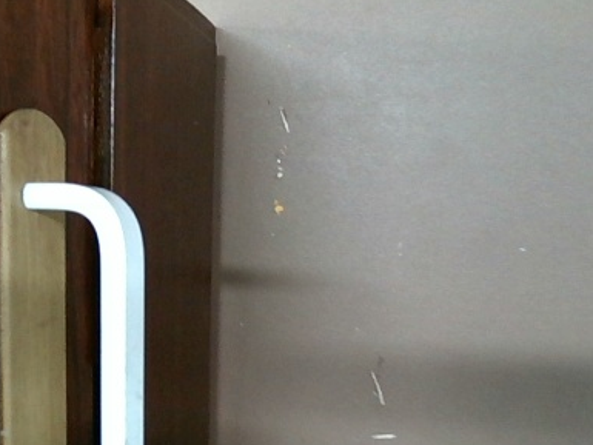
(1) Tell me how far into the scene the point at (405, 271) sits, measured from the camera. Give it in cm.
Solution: 29.4cm
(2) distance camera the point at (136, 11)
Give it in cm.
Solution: 21.8cm
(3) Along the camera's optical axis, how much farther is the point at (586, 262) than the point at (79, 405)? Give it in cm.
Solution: 9.6cm
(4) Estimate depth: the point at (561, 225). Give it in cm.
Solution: 27.9cm
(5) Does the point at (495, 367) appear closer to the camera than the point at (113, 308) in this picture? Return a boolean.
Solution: False
